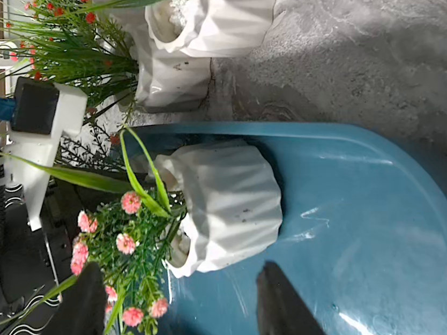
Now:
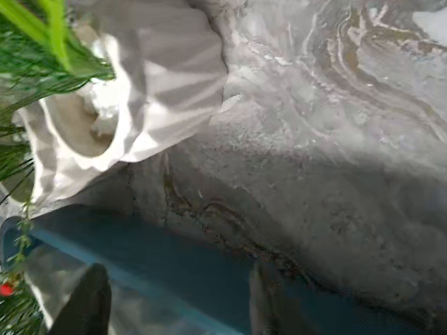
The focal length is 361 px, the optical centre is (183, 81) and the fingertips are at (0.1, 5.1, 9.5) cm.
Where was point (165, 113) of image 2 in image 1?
[224, 5]
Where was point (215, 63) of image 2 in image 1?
out of view
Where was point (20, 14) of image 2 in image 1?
out of view
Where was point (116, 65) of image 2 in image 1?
out of view
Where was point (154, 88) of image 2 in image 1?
out of view
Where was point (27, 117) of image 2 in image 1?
[136, 34]
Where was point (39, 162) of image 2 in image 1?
[142, 69]
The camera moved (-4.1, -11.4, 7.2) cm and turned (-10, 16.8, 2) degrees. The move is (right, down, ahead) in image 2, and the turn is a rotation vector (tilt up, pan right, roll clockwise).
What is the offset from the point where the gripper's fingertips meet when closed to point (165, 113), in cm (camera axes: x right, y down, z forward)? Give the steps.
In image 1: (224, 5)
Lens distortion: small
With the camera's turn undone = (224, 5) rotated by (10, -16.8, -2) degrees = (112, -65)
Disparity in y = -65 - 113 = -178 px
Pixels from centre = -65 - 81 = -146 px
Depth = (focal length * move down - pixels from centre * move ahead) / disparity = (361 * (-11.4) - (-146) * 7.2) / (-178) = (-4115.4 - (-1051.2)) / (-178) = -3064.2 / (-178) = 17.2 cm
Right of the camera = (x - centre x) * depth / focal length = (165 - 183) * 17.2 / 361 = -0.9 cm
Down from the camera = (y - centre y) * depth / focal length = (113 - 81) * 17.2 / 361 = 1.5 cm
From the fingertips = (right, down, depth) - fingertips = (-0.9, 1.5, 17.2) - (0.1, 5.1, 9.5) = (-1.0, -3.6, 7.7) cm
Is that point where the fingertips would close? no
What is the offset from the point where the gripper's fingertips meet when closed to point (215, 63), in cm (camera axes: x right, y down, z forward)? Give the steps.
In image 1: out of view, so can't triangulate
Depth ~ 21.0 cm
Right of the camera = (x - centre x) * depth / focal length = (215 - 183) * 21.0 / 361 = 1.9 cm
Down from the camera = (y - centre y) * depth / focal length = (63 - 81) * 21.0 / 361 = -1.0 cm
From the fingertips = (right, down, depth) - fingertips = (1.9, -1.0, 21.0) - (0.1, 5.1, 9.5) = (1.8, -6.1, 11.5) cm
Is that point where the fingertips would close? no
